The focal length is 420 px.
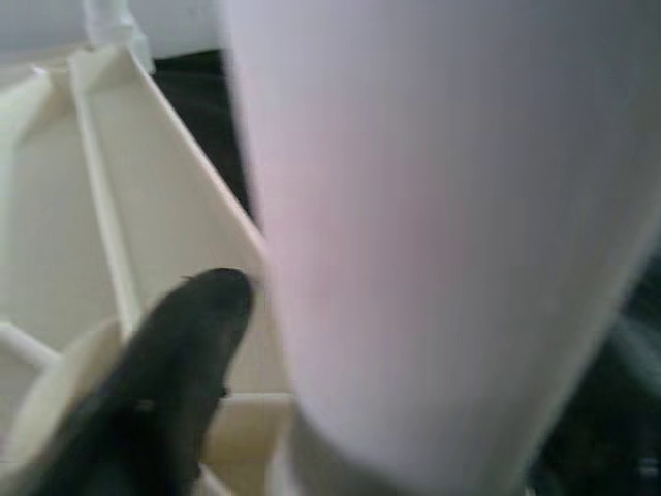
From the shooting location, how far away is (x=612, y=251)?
0.291 feet

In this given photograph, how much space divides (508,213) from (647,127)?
3.1 centimetres

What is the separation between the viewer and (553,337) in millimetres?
80

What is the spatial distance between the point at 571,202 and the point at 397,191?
3.4 cm

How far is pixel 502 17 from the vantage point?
0.06 metres

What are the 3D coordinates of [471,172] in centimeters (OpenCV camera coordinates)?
(2.3, -1.1, 6.6)

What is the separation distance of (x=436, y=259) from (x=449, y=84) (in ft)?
0.10

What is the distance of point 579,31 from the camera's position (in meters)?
0.06

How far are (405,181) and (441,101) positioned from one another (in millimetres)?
16

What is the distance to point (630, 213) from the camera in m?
0.09

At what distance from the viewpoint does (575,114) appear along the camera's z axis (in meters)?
0.07

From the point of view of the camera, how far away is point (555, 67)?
2.58 inches

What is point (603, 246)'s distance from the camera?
86 mm

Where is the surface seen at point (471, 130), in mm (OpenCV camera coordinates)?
(23, -18, 67)

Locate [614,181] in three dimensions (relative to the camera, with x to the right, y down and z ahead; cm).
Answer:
(5.3, -1.2, 7.7)

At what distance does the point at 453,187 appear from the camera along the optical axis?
0.07 metres

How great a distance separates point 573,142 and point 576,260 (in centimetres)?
2.5
